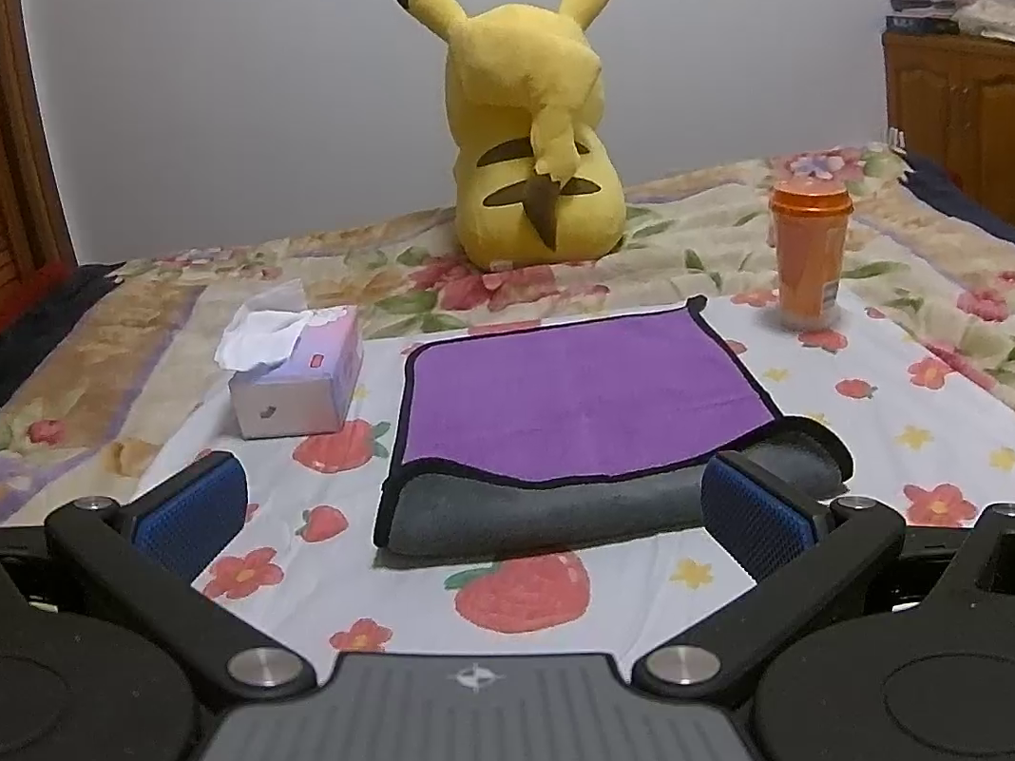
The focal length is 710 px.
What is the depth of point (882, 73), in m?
1.880
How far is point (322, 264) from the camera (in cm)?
109.9
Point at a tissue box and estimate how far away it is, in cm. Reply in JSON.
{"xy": [300, 393], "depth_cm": 56.3}
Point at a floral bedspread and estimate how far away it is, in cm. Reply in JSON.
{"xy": [992, 316], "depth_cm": 63.1}
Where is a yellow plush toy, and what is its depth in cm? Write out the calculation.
Pixel: (538, 188)
Endpoints: (508, 4), (536, 263)
Apparent span = √((536 - 508)² + (263 - 4)²) = 261 px
True span ≈ 35.7 cm
Distance from the camera = focal length · true span / apparent span = 710 · 35.7 / 261 = 97.1 cm
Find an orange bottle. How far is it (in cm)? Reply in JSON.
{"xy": [813, 209], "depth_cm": 59.3}
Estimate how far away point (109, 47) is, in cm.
176.1
